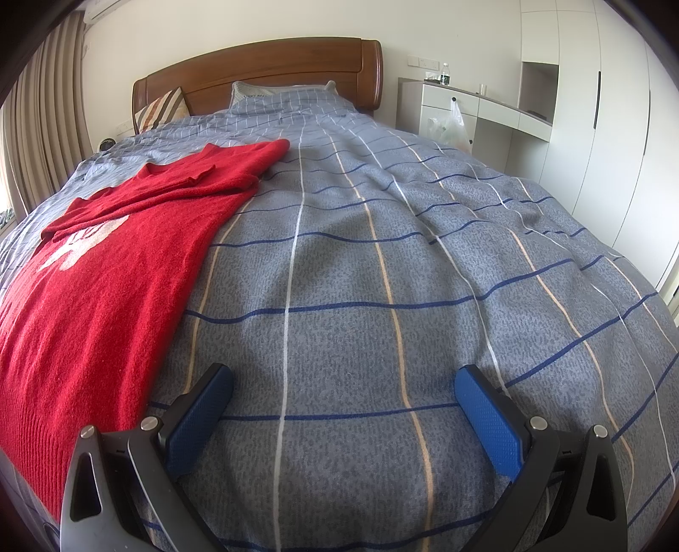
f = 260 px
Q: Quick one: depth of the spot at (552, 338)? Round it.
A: 9 cm from the camera.
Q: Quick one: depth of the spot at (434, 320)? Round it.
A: 11 cm from the camera.
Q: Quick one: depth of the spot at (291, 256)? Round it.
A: 13 cm from the camera.
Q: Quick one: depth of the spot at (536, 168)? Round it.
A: 148 cm from the camera.
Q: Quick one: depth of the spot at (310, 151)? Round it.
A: 30 cm from the camera.
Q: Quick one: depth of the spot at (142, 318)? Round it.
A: 9 cm from the camera.
